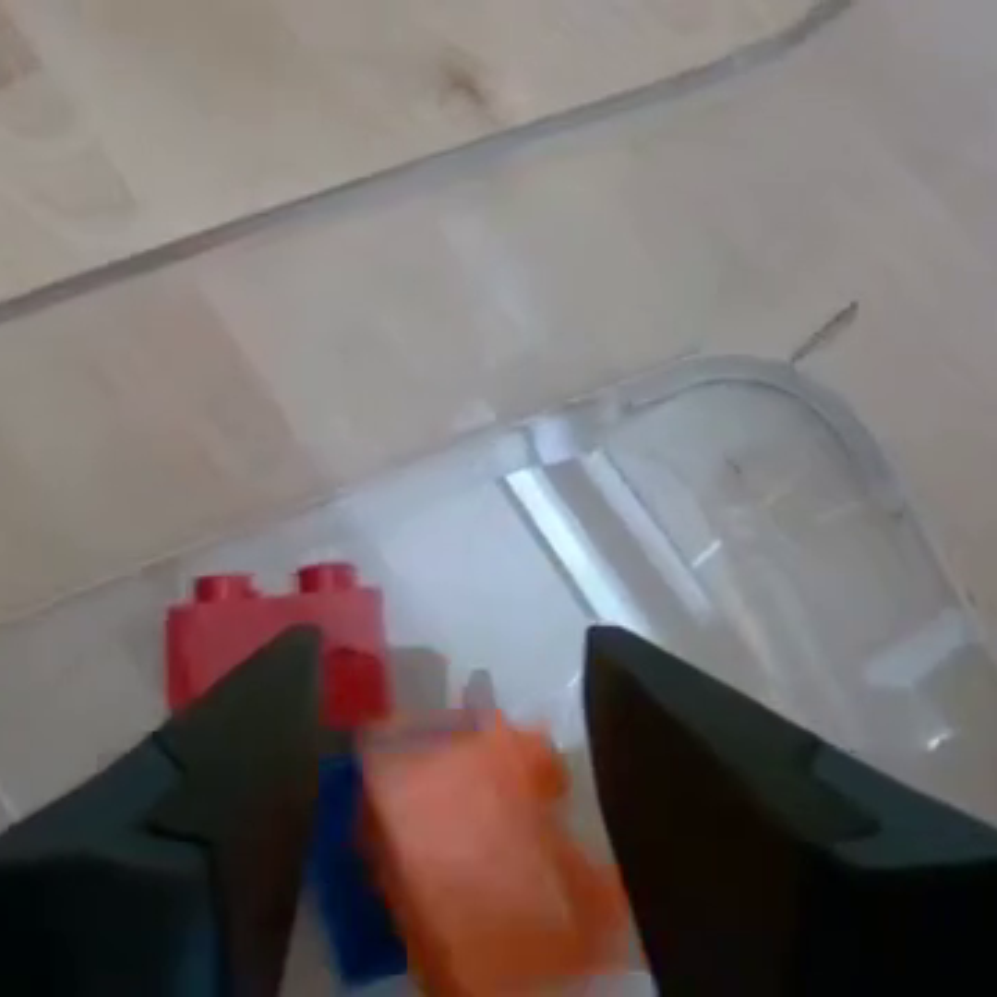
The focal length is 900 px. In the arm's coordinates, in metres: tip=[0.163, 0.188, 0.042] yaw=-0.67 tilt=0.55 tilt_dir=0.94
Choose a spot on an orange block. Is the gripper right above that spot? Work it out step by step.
Orange block: at (480, 826)
Spot straight below the gripper: (435, 662)
Offset right in the picture ≈ 0.003 m
Offset up in the picture ≈ -0.020 m
Picture right, in the arm's axes = (cos(yaw), sin(yaw)) = (cos(-0.67), sin(-0.67)) = (0.784, -0.621)
Picture up, in the arm's axes = (-sin(yaw), cos(yaw)) = (0.621, 0.784)
Move = offset right × picture right + offset up × picture up = 0.003 × (0.784, -0.621) + (-0.020) × (0.621, 0.784) = (-0.010, -0.018) m
Target = tip + move = (0.163, 0.188) + (-0.010, -0.018) = (0.153, 0.170) m
Length of the move = √((-0.010)² + (-0.018)²) = 0.021 m
Lined up (within 0.02 m)? 0.021 ≥ 0.02, so no
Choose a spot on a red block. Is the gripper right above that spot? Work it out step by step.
Red block: at (220, 635)
Spot straight below the gripper: (435, 662)
Offset right in the picture ≈ -0.034 m
Offset up in the picture ≈ 0.004 m
Picture right, in the arm's axes = (cos(yaw), sin(yaw)) = (cos(-0.67), sin(-0.67)) = (0.784, -0.621)
Picture up, in the arm's axes = (-sin(yaw), cos(yaw)) = (0.621, 0.784)
Move = offset right × picture right + offset up × picture up = -0.034 × (0.784, -0.621) + 0.004 × (0.621, 0.784) = (-0.024, 0.024) m
Target = tip + move = (0.163, 0.188) + (-0.024, 0.024) = (0.139, 0.212) m
Length of the move = √((-0.024)² + 0.024²) = 0.034 m
Lined up (within 0.02 m)? 0.034 ≥ 0.02, so no
